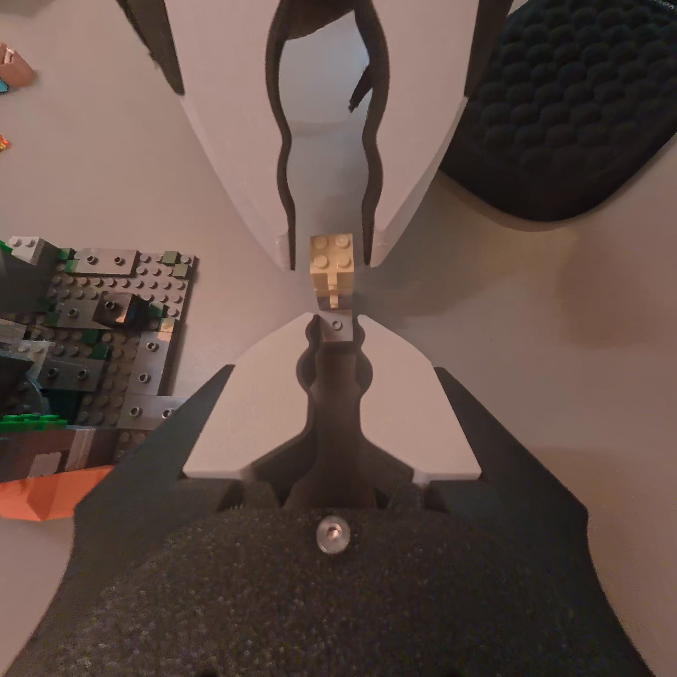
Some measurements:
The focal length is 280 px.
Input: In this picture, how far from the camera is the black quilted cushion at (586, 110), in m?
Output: 0.156 m
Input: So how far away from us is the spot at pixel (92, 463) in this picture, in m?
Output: 0.124 m
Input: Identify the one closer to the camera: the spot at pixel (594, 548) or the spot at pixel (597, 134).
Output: the spot at pixel (594, 548)
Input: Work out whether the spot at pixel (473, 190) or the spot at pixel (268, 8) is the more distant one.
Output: the spot at pixel (473, 190)
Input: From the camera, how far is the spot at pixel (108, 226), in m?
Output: 0.176 m
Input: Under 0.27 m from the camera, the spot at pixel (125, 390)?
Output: yes
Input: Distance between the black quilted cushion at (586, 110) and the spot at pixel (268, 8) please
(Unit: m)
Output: 0.185 m
